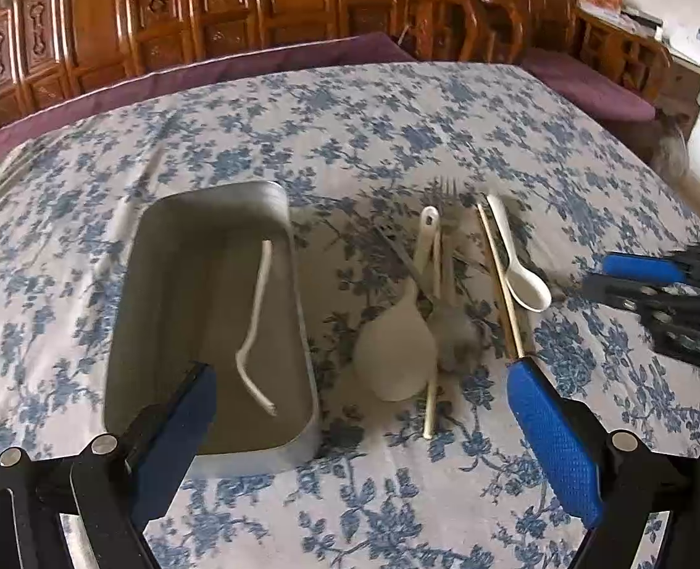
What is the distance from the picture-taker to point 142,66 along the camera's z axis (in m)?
0.983

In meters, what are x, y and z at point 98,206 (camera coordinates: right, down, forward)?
(-0.294, -0.086, 0.365)

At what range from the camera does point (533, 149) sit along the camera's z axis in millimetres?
434

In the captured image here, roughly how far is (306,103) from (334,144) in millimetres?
131

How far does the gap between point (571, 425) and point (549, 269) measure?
26.6 centimetres

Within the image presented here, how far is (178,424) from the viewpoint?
0.086 meters

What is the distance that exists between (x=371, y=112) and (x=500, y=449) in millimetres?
443

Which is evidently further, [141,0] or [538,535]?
[141,0]

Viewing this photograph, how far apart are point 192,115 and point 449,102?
390 mm

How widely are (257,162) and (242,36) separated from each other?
36.90 inches

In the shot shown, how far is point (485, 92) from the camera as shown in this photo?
0.550 meters

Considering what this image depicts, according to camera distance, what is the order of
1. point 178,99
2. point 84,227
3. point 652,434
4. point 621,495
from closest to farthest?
point 621,495 < point 652,434 < point 84,227 < point 178,99

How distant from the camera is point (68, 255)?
12.48 inches

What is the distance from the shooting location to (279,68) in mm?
895

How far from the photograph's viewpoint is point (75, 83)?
93.0 centimetres

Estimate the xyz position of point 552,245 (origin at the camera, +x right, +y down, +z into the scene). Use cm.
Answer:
(19.2, -3.5, 32.3)

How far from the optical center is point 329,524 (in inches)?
7.35

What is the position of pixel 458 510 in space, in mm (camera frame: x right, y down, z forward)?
(62, 134, 189)

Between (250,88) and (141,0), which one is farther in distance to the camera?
(141,0)

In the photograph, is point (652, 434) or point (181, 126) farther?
point (181, 126)

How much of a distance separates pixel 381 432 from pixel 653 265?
20.5 centimetres

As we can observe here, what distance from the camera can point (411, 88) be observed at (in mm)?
543

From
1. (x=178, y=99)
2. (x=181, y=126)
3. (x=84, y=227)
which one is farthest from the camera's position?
(x=178, y=99)
